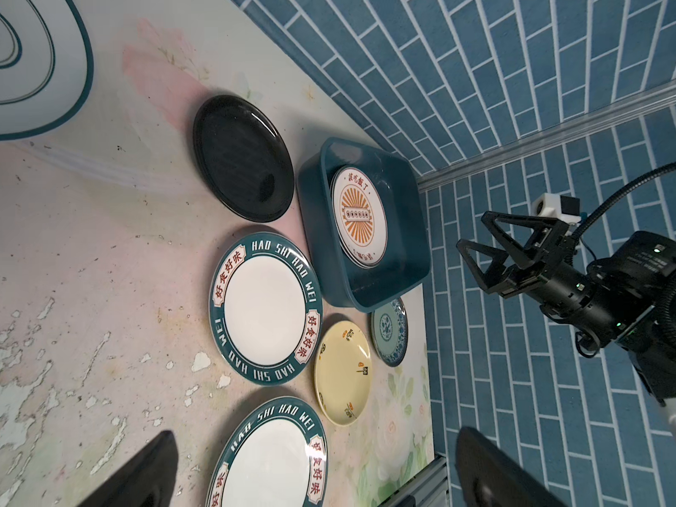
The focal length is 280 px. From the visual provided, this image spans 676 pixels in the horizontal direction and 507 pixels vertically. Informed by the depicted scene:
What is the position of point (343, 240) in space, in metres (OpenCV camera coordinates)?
(0.007, -0.018, 0.492)

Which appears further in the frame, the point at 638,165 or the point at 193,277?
the point at 638,165

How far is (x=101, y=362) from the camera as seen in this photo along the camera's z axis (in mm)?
218

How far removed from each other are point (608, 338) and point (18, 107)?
628mm

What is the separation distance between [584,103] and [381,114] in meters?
0.427

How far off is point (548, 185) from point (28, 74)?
0.915 metres

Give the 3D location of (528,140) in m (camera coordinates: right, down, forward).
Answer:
(0.467, -0.258, 0.769)

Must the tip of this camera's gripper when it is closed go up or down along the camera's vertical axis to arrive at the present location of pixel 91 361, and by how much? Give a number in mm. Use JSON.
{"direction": "down", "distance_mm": 24}

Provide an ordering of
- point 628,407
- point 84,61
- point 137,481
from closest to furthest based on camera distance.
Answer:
point 137,481
point 84,61
point 628,407

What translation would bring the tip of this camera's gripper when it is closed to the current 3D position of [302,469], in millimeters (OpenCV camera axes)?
(-39, 211, 268)

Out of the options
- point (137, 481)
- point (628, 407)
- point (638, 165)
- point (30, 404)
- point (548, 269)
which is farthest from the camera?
point (638, 165)

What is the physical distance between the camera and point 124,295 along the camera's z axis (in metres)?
0.241

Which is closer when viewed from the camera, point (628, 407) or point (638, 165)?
point (628, 407)

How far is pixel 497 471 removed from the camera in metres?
0.071

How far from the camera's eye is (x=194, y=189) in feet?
1.037

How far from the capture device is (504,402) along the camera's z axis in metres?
0.692

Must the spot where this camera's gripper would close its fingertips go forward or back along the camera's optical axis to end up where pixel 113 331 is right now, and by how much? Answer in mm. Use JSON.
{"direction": "forward", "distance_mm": 140}

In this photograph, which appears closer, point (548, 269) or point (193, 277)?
point (193, 277)

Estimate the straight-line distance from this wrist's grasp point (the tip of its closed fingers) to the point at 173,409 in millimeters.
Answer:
238

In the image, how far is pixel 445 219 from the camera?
0.879 m

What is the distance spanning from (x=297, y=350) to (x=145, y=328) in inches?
7.56

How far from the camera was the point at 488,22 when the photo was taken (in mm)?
501

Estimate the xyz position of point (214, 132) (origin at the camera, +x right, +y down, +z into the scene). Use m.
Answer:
(-0.148, -0.133, 0.338)

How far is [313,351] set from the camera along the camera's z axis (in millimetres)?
394

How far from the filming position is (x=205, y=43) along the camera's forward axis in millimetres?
364

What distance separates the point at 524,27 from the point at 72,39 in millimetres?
615

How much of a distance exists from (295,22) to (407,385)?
684mm
